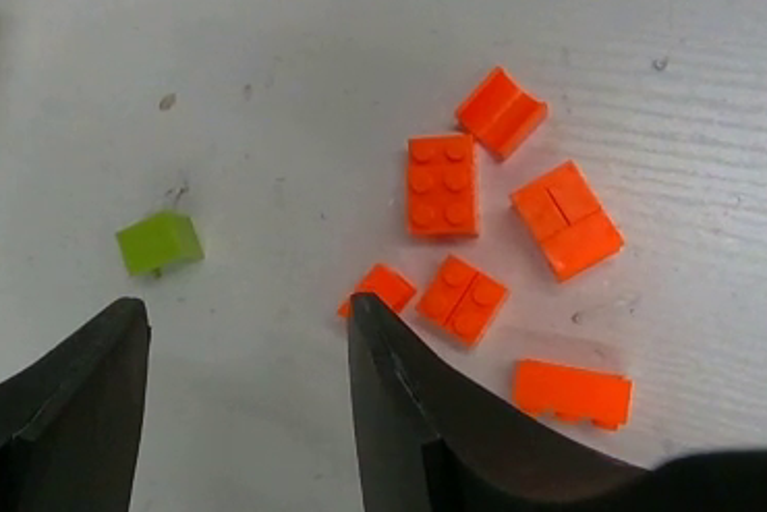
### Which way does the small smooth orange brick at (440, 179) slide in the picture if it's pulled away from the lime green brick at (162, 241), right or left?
Right.

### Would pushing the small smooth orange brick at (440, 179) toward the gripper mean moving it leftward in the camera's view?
Yes.

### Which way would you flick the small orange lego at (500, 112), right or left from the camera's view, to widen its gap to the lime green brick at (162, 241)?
Right.

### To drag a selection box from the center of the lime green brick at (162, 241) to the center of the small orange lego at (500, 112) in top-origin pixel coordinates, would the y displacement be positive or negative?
Negative.

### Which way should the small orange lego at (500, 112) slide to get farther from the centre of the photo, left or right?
Right.

